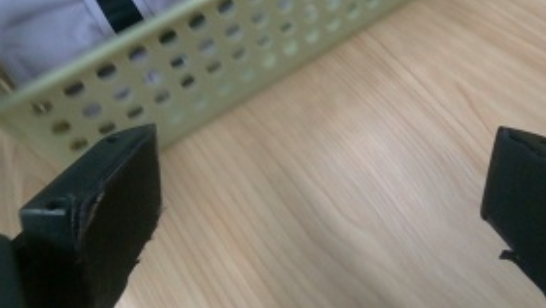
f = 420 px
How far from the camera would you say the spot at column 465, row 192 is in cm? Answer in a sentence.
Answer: The distance between the camera and the spot at column 465, row 192 comes out to 19.9 centimetres.
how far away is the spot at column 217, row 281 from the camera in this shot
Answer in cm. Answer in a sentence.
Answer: Relative to the camera, the spot at column 217, row 281 sits at a depth of 19.6 centimetres.
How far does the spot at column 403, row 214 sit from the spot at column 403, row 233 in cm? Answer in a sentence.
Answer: In the real scene, the spot at column 403, row 233 and the spot at column 403, row 214 are separated by 0.9 centimetres, point to point.
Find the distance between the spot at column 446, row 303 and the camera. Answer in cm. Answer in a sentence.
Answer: The spot at column 446, row 303 has a depth from the camera of 17.6 centimetres.
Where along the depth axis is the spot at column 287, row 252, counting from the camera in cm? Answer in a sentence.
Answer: The spot at column 287, row 252 sits 19.7 centimetres from the camera.
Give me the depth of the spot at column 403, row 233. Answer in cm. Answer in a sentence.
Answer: The distance between the camera and the spot at column 403, row 233 comes out to 19.3 centimetres.
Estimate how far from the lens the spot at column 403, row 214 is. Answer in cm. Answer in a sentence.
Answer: The spot at column 403, row 214 appears at a camera distance of 19.8 centimetres.
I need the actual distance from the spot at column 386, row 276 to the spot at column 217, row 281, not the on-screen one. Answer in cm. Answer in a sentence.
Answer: The distance of the spot at column 386, row 276 from the spot at column 217, row 281 is about 7.5 centimetres.
